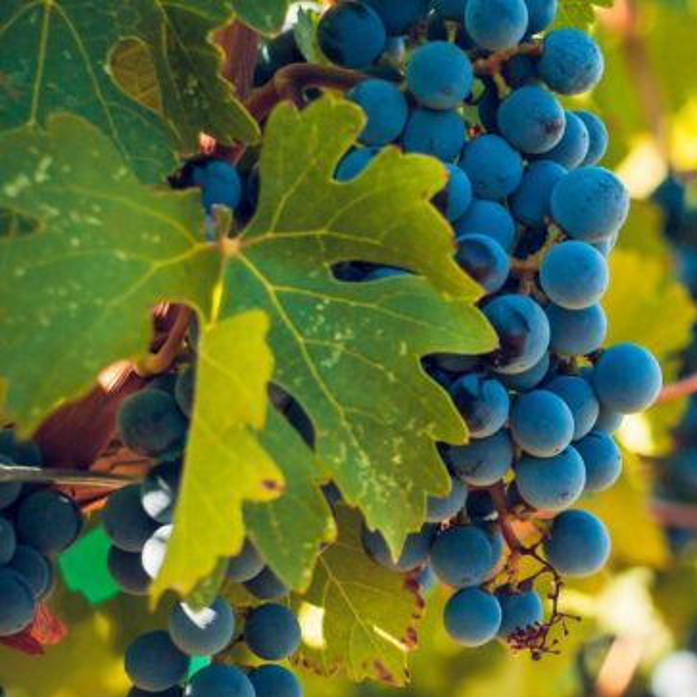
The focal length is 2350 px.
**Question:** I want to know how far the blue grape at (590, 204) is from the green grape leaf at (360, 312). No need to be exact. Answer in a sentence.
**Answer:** That's roughly 4 cm.

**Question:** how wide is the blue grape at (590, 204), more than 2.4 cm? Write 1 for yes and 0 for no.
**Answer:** 0

